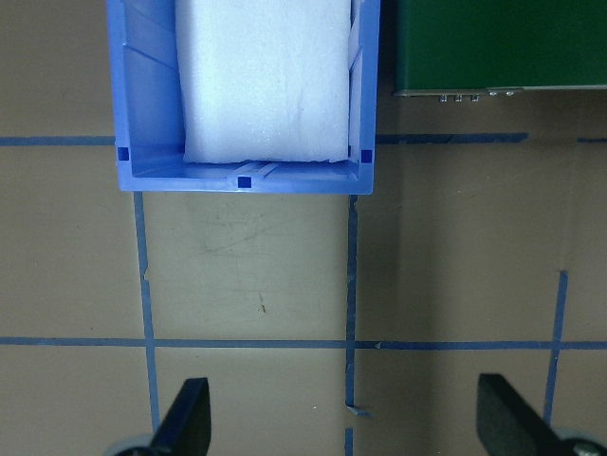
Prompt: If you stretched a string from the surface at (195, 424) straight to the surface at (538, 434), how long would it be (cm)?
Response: 9.3 cm

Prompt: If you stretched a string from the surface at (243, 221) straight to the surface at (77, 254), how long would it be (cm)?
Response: 19.7 cm

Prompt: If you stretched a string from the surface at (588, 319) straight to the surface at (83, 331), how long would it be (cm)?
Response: 59.4 cm

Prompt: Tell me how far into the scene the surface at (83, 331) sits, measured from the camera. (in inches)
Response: 20.8 in

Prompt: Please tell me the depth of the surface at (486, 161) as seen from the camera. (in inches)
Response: 18.6 in

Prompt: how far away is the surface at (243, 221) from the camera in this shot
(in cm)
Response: 49.4 cm

